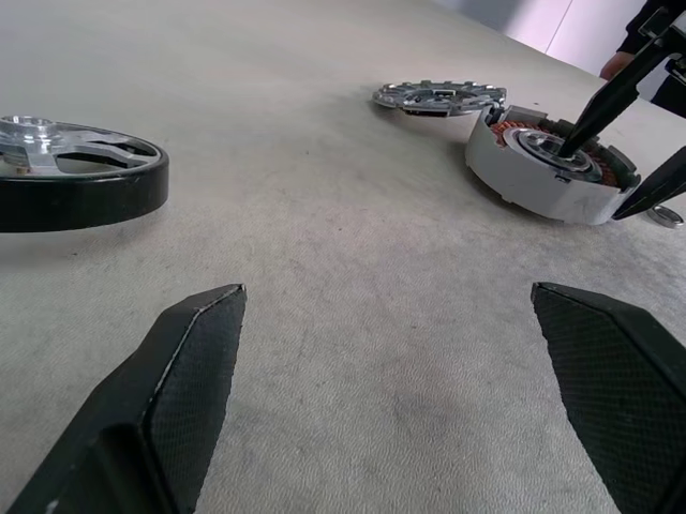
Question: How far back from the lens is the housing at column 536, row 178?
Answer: 19.8 cm

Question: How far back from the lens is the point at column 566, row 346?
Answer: 8.8 cm

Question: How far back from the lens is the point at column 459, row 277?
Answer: 16.2 cm

